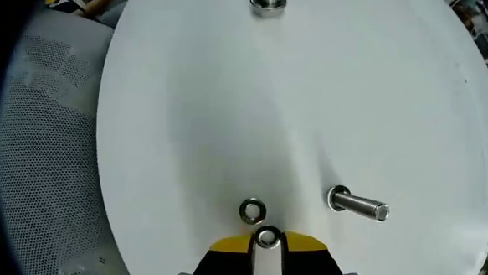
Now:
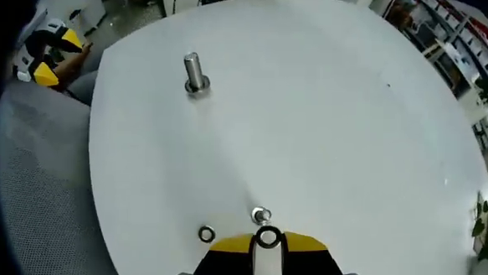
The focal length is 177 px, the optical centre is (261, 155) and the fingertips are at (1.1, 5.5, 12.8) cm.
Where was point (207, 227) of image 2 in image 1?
[254, 201]
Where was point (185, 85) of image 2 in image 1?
out of view
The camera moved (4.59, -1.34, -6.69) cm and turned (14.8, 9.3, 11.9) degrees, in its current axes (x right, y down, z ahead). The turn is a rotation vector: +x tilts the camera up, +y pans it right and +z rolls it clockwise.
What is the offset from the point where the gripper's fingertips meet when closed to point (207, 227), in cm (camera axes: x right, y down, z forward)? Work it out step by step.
In image 1: (254, 201)
Lens distortion: too large to triangulate
Depth ≈ 17.7 cm
Right of the camera ≈ -5.9 cm
Down from the camera ≈ 8.0 cm
Offset = (right, down, depth) − fingertips = (-5.9, 8.0, 17.7) − (1.1, 5.5, 12.8) = (-7.0, 2.5, 4.9) cm
Between the fingers? no
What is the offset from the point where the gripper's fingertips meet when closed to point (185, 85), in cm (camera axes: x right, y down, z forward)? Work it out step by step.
In image 1: out of view, so can't triangulate
Depth ≈ 22.3 cm
Right of the camera ≈ -10.9 cm
Down from the camera ≈ -10.0 cm
Offset = (right, down, depth) − fingertips = (-10.9, -10.0, 22.3) − (1.1, 5.5, 12.8) = (-12.0, -15.5, 9.5) cm
Between the fingers? no
